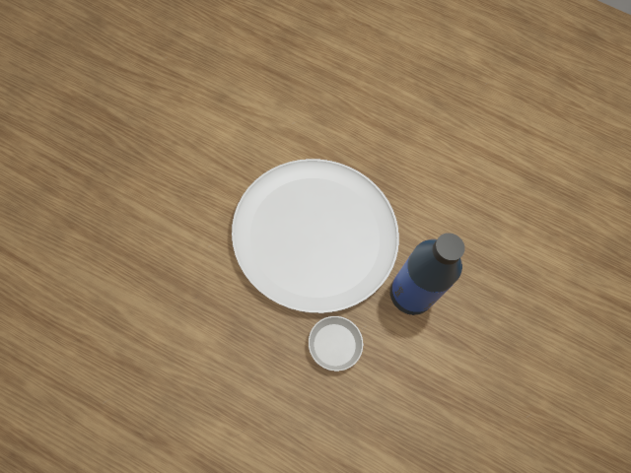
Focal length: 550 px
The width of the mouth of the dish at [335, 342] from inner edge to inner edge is 6.3 centimetres.
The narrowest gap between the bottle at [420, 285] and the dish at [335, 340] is 6.0 centimetres.
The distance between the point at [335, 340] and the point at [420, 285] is 13.3 centimetres.
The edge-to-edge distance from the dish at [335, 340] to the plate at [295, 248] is 0.5 centimetres.
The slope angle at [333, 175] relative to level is 18 deg.
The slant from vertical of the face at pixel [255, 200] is 72 deg.
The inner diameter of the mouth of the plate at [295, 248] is 21.0 centimetres.
